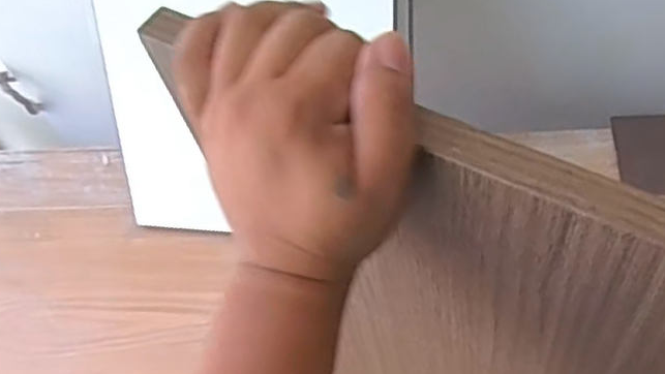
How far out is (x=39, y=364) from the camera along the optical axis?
2.834 ft

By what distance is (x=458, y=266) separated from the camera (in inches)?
14.10

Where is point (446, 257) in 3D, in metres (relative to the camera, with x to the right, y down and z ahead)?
(0.061, 0.037, 0.359)

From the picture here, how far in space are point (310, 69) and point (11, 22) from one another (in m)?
1.120

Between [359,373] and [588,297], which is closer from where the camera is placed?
[588,297]

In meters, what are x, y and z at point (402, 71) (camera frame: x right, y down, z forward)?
(0.029, -0.047, 0.283)

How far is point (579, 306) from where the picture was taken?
1.052 feet

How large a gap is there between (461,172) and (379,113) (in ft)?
0.140

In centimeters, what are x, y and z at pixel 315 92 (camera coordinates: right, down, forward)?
(-0.5, -3.7, 28.1)

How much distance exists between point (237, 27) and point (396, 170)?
97 millimetres

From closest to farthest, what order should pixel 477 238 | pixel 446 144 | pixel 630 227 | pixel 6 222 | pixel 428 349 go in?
pixel 630 227, pixel 446 144, pixel 477 238, pixel 428 349, pixel 6 222

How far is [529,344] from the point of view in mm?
389

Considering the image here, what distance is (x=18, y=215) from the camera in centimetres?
100.7

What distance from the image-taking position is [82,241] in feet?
3.157

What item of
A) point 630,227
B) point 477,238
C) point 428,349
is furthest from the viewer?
point 428,349

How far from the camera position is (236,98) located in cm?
29.2

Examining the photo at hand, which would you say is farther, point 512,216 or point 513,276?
point 513,276

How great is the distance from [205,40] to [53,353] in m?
0.662

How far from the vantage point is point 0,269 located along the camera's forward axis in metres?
0.963

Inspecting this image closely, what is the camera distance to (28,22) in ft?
4.170

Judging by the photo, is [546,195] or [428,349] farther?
[428,349]

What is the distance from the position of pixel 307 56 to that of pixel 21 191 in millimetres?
842

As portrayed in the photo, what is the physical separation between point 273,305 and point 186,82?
0.343 feet
